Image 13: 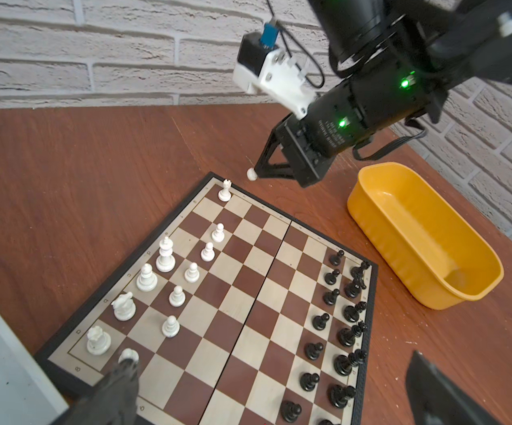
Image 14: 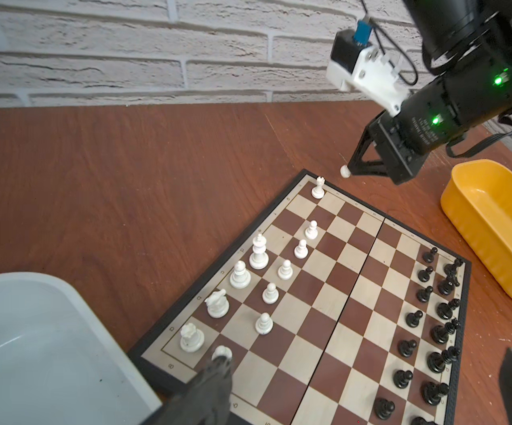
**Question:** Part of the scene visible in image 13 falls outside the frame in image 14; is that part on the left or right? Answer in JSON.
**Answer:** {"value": "right"}

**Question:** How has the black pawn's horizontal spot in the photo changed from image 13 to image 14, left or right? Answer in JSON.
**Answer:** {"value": "right"}

